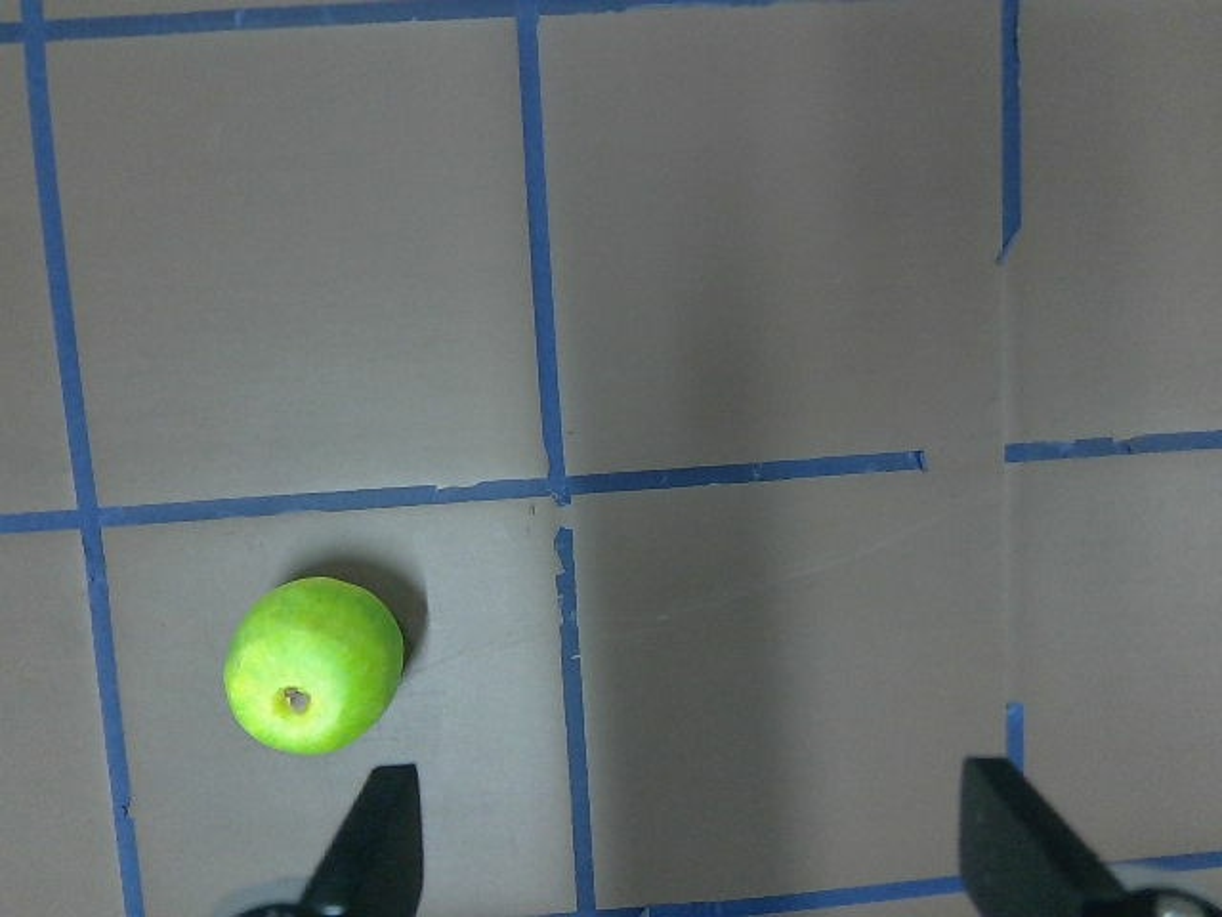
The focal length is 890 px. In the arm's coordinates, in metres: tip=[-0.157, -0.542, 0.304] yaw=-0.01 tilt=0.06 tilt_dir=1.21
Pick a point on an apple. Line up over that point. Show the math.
Apple: pixel (316, 650)
Going straight down, the gripper lands at: (633, 536)
Error right in the picture ≈ -0.147 m
Error up in the picture ≈ -0.039 m
Picture right, in the arm's axes = (cos(yaw), sin(yaw)) = (cos(-0.01), sin(-0.01)) = (1.000, -0.010)
Picture up, in the arm's axes = (-sin(yaw), cos(yaw)) = (0.010, 1.000)
Move = error right × picture right + error up × picture up = -0.147 × (1.000, -0.010) + (-0.039) × (0.010, 1.000) = (-0.147, -0.038) m
Goal = tip + move = (-0.157, -0.542) + (-0.147, -0.038) = (-0.304, -0.580) m
Length of the move = √((-0.147)² + (-0.038)²) = 0.152 m
Lined up to begin with (within 0.02 m)? 0.152 ≥ 0.02, so no
